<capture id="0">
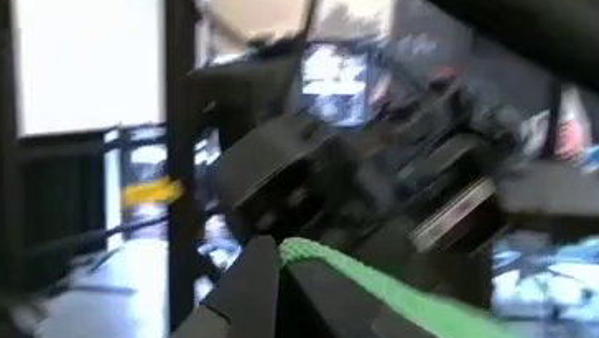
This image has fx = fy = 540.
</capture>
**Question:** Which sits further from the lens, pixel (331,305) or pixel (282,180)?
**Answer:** Pixel (282,180).

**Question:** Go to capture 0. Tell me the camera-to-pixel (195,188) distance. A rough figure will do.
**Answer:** 61 cm.

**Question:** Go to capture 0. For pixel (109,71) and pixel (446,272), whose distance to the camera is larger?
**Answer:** Pixel (109,71).

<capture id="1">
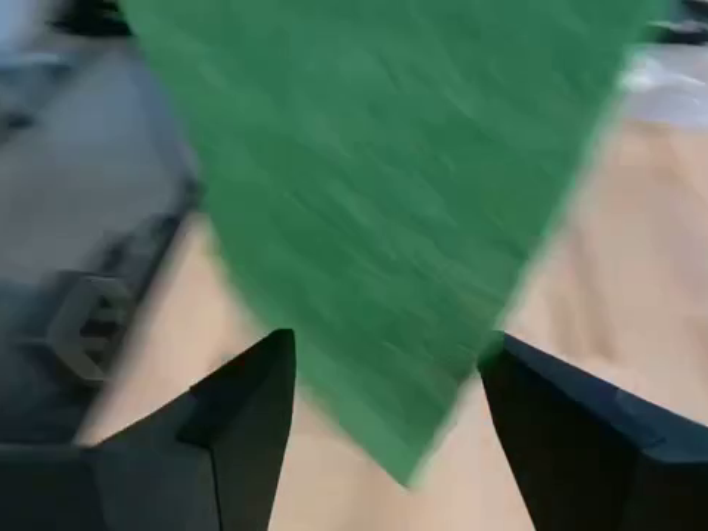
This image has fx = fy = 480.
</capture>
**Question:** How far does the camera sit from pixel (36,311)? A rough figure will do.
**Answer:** 22 cm.

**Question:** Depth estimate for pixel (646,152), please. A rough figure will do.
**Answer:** 38 cm.

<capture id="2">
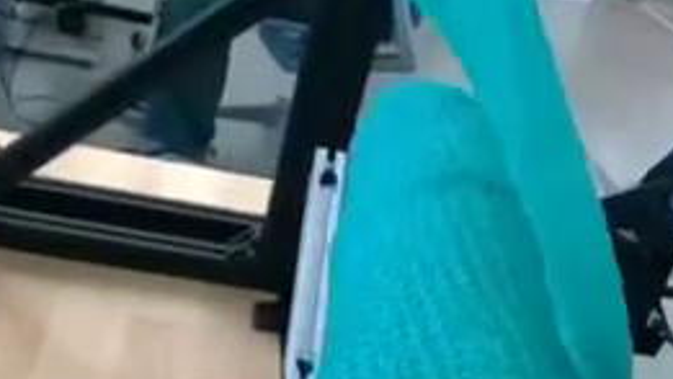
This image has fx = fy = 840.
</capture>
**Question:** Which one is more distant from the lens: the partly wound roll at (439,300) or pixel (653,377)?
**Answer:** Pixel (653,377).

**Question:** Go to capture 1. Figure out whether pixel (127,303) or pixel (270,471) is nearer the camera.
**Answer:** Pixel (270,471).

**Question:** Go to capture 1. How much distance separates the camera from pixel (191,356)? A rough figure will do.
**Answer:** 27 cm.

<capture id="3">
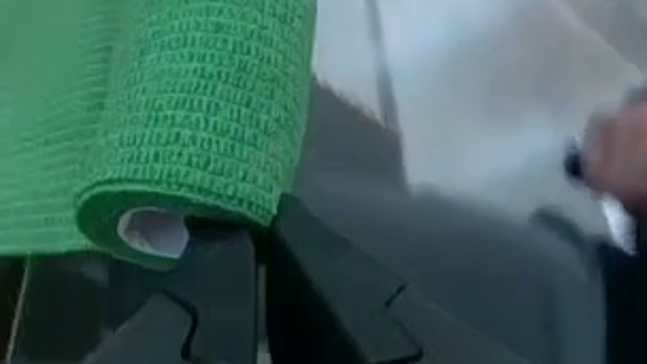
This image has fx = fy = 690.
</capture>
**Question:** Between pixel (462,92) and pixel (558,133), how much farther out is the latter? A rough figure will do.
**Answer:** 57 cm.

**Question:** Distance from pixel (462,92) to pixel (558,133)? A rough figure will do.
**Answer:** 76 cm.

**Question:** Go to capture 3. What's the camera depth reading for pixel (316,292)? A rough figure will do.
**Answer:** 8 cm.

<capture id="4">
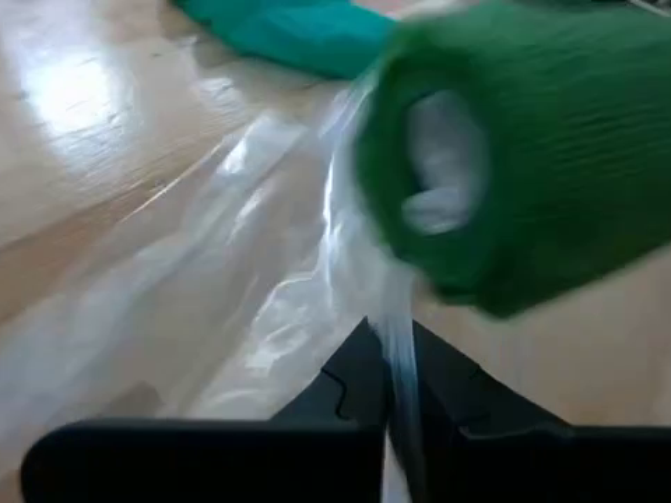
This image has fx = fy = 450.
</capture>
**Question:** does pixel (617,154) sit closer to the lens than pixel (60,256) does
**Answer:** Yes.

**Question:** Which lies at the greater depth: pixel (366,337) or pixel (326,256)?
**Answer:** Pixel (326,256).

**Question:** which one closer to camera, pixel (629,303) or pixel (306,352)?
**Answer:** Pixel (306,352).

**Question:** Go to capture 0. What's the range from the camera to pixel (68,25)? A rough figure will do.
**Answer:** 265 cm.

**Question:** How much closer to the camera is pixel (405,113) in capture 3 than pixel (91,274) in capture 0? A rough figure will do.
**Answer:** 72 cm.

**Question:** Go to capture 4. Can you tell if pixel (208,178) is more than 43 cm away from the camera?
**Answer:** No.

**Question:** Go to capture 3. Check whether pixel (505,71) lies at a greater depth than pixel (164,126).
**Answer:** Yes.

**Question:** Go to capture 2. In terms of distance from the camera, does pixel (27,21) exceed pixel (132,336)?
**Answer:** Yes.

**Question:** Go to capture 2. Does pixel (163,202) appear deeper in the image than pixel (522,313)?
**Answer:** Yes.

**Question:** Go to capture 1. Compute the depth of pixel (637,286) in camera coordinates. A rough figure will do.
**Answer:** 29 cm.

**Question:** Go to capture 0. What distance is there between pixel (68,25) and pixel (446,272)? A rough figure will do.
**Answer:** 283 cm.

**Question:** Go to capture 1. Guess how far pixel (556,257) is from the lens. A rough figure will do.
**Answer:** 31 cm.

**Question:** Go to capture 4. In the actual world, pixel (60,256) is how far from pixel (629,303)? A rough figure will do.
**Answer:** 24 cm.

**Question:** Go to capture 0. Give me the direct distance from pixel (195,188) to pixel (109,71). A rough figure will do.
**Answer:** 253 cm.

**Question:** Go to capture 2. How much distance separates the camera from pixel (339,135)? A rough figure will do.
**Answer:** 52 cm.

